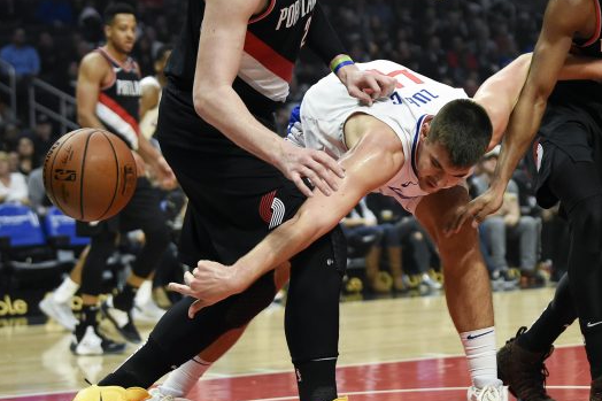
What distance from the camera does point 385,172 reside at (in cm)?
391

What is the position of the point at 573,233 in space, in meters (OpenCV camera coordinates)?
(1.04, 0.13, 4.52)

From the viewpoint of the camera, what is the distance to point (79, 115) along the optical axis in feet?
25.7

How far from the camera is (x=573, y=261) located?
450 cm

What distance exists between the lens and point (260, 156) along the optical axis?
145 inches

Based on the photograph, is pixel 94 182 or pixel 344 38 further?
pixel 344 38

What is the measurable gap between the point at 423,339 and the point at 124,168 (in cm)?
258

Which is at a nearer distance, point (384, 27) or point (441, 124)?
point (441, 124)

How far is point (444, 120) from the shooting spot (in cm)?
388

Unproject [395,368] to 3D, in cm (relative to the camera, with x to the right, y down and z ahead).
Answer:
(51, 90, 640)

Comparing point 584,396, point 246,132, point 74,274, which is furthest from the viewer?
point 74,274

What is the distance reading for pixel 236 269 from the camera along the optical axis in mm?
3755

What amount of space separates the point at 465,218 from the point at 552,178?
0.52 m

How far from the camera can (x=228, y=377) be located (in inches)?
248

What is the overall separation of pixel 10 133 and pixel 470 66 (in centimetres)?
878

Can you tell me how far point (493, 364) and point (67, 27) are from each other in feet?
41.6

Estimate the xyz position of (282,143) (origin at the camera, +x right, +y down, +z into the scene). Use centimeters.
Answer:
(-6, -17, 363)

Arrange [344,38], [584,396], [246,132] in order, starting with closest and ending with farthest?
1. [246,132]
2. [584,396]
3. [344,38]

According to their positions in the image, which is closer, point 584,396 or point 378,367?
point 584,396

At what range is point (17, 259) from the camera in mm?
10228

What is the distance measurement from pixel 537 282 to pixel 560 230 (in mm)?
736

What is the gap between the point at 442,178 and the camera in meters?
4.01

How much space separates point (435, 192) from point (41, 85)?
427 inches
